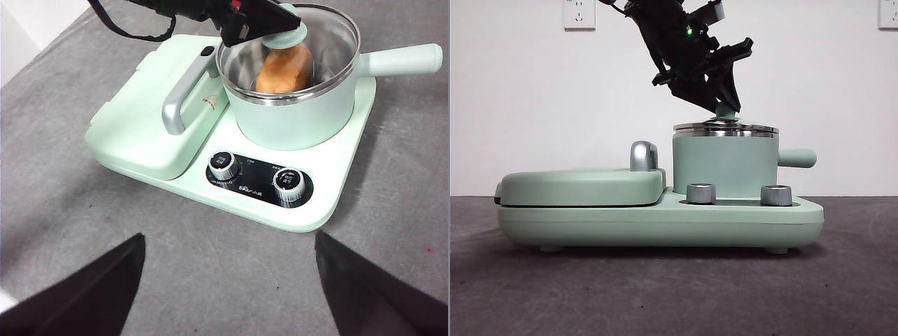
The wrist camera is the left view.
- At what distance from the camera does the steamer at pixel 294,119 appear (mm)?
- 342 millimetres
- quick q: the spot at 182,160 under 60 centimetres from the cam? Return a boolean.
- True
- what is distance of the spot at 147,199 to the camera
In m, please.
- 0.474 metres
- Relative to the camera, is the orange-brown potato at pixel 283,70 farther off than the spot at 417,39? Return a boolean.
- False
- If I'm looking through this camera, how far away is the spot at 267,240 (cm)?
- 38.8 centimetres
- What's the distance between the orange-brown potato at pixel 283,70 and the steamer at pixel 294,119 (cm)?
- 5.8 centimetres
